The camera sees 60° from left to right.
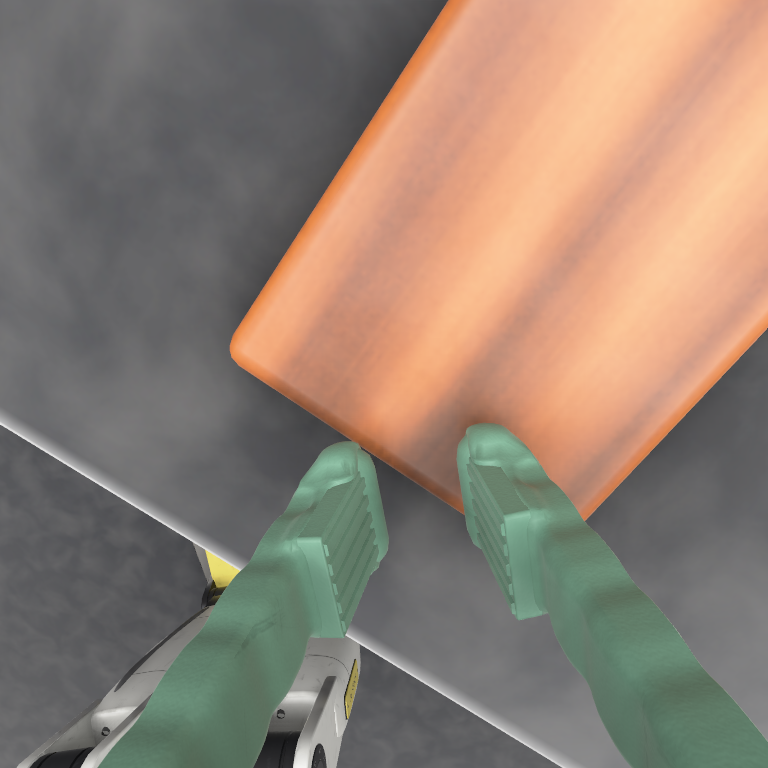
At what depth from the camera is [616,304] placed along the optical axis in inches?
6.48

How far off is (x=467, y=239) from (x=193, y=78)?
0.084 m

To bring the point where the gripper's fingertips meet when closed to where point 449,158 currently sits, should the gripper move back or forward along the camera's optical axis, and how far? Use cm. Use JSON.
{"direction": "back", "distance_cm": 1.8}

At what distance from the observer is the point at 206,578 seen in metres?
1.134

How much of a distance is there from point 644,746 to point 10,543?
1.292 m

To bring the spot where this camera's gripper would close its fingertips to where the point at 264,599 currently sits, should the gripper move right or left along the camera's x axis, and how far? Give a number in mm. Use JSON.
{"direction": "left", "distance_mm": 32}

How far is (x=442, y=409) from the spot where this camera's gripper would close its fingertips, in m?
0.022

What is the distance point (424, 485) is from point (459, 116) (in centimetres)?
9.5

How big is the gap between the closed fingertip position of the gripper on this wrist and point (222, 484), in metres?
0.072

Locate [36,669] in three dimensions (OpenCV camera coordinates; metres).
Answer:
(-0.650, 0.534, 1.253)

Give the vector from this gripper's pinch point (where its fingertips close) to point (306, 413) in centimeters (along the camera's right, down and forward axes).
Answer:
(-3.3, -1.9, 2.9)

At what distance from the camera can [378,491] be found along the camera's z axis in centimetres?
16.9

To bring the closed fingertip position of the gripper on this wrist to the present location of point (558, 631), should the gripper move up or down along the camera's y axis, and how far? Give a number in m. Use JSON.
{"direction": "down", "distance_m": 0.018}

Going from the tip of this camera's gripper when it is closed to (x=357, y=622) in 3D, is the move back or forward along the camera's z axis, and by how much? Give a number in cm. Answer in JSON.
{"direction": "forward", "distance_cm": 5.3}

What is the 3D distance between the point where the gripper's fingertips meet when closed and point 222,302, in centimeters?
7.9

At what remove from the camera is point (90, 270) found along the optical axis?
0.632 ft

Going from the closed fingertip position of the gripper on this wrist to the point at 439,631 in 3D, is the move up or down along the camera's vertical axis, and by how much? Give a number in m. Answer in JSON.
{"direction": "down", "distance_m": 0.056}

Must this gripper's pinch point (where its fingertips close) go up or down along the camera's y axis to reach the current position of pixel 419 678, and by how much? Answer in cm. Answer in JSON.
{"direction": "down", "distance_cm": 7.7}

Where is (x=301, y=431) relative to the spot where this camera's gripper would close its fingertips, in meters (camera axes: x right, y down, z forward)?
(-0.035, -0.013, 0.031)

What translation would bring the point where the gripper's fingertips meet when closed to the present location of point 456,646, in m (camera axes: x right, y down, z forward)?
(0.015, 0.062, 0.054)
